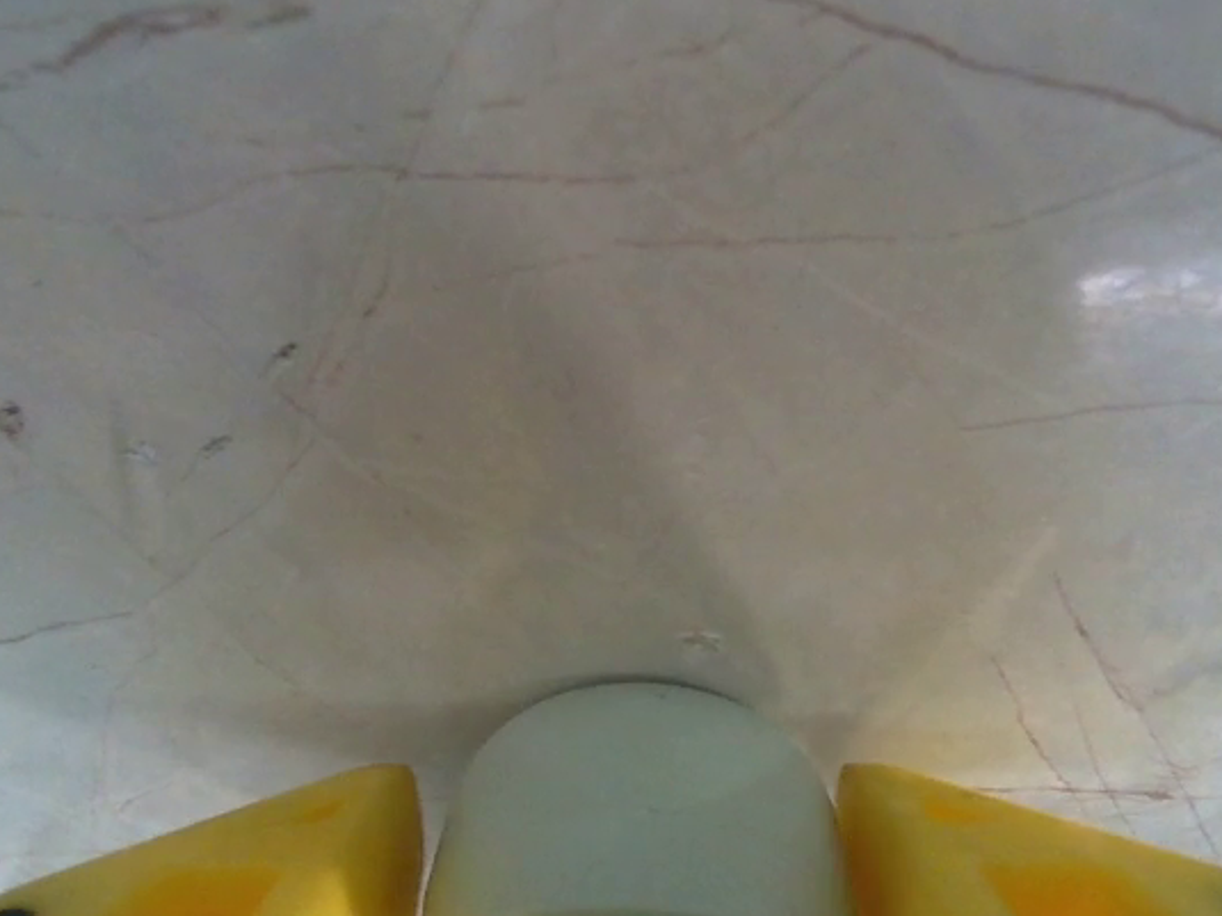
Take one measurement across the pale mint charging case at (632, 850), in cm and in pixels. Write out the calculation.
Actual size: about 3.4 cm
Edge pixels: (439, 850), (839, 850)
Size in pixels = 839 - 439 = 400 px
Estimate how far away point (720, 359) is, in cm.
6.4
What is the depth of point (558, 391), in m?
0.07
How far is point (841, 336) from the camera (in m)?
0.06
